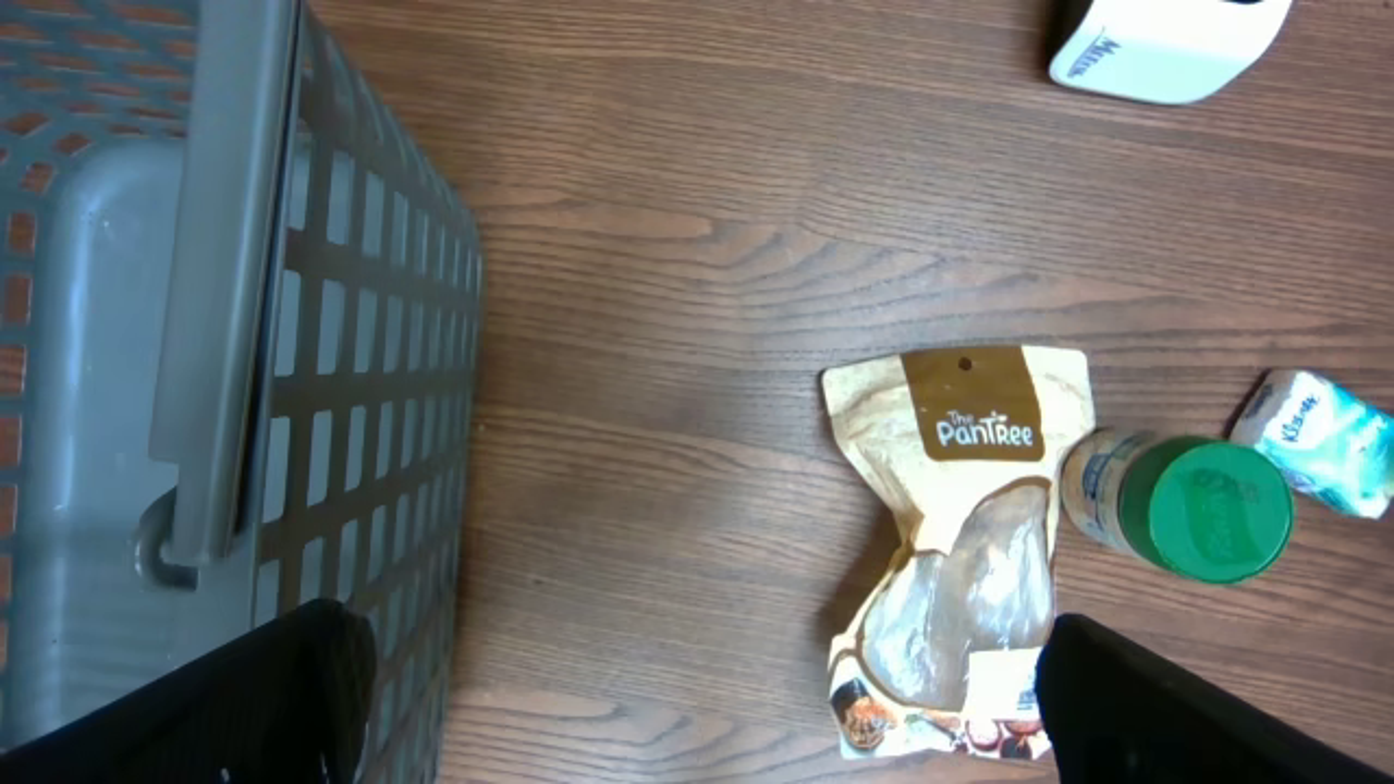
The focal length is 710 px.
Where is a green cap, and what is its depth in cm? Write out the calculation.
Location: (1207, 497)
Edge pixels: (1188, 575), (1224, 442)
Size in pixels = √((1224 - 1188)² + (575 - 442)²) = 138 px
Physical size ≈ 6.3 cm
Depth = focal length · physical size / size in pixels = 710 · 6.3 / 138 = 32.4 cm
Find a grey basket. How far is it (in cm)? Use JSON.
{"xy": [245, 275], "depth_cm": 12.8}
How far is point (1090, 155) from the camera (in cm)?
40.1
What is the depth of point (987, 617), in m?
0.37
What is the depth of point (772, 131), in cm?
40.3
